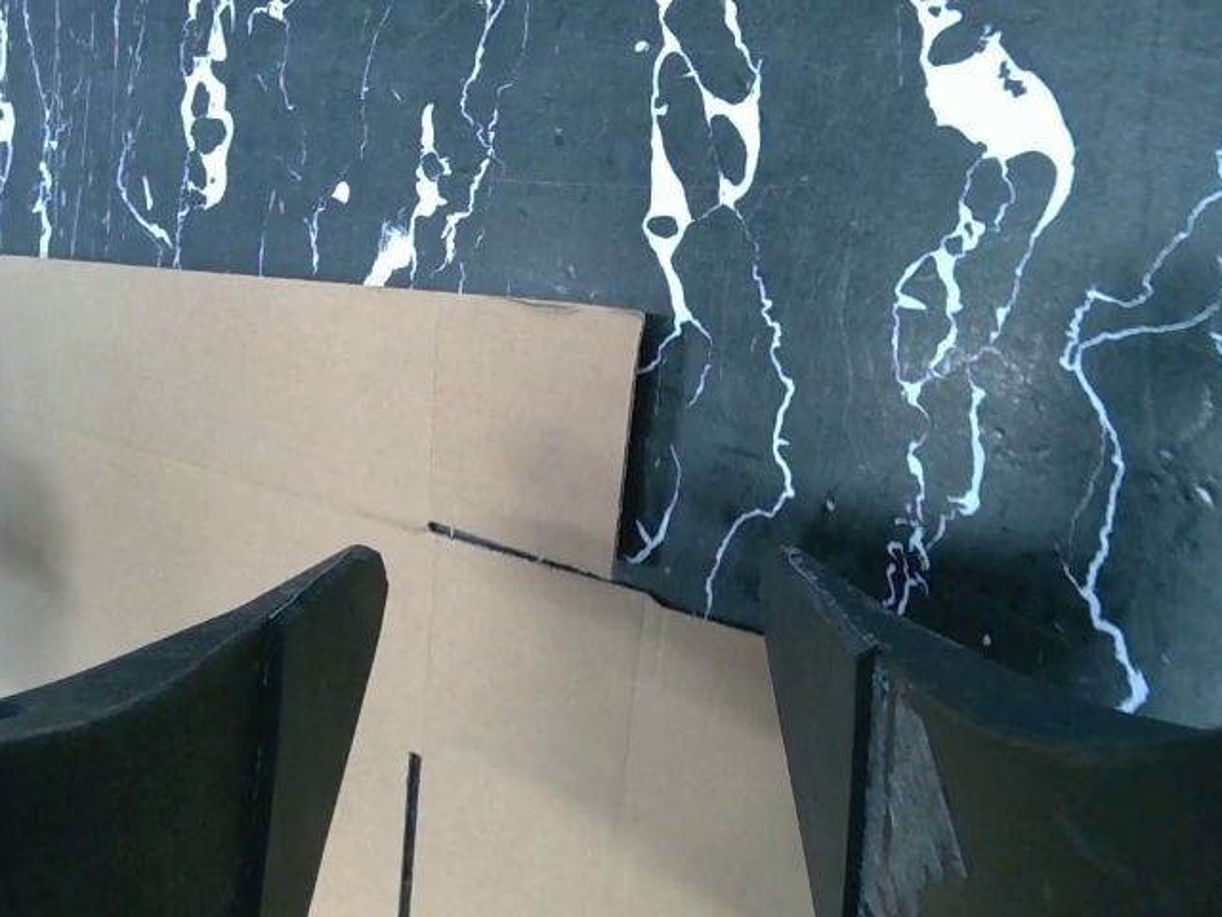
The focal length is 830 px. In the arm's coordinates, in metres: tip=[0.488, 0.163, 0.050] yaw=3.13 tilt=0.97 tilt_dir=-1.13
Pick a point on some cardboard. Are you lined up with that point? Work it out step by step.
Cardboard: at (212, 425)
Going straight down, the gripper lands at: (654, 544)
Gap right in the picture ≈ -0.151 m
Gap up in the picture ≈ 0.027 m
Picture right, in the arm's axes = (cos(yaw), sin(yaw)) = (cos(3.13), sin(3.13)) = (-1.000, 0.012)
Picture up, in the arm's axes = (-sin(yaw), cos(yaw)) = (-0.012, -1.000)
Move = gap right × picture right + gap up × picture up = -0.151 × (-1.000, 0.012) + 0.027 × (-0.012, -1.000) = (0.151, -0.029) m
Target = tip + move = (0.488, 0.163) + (0.151, -0.029) = (0.639, 0.134) m
Length of the move = √(0.151² + (-0.029)²) = 0.154 m
Lined up (within 0.02 m)? 0.154 ≥ 0.02, so no
